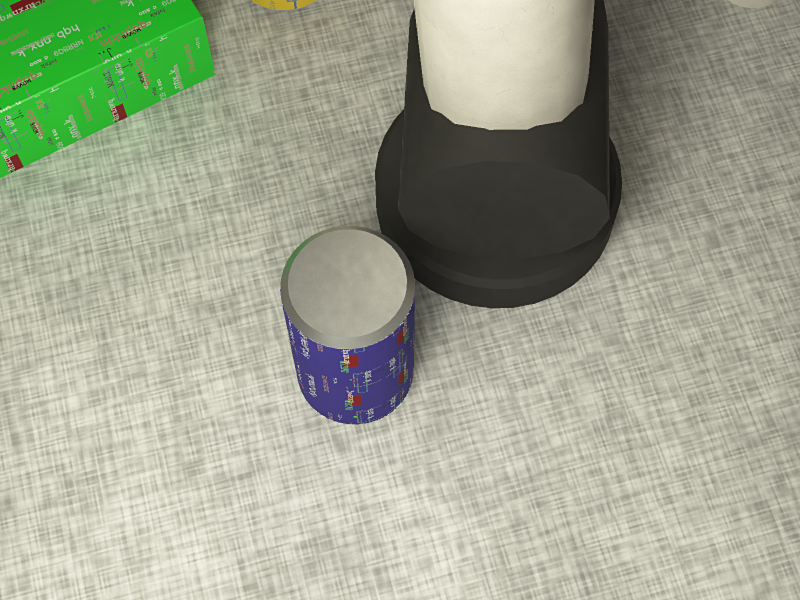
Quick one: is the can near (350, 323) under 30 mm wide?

No.

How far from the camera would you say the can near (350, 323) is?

Close to 653 mm.

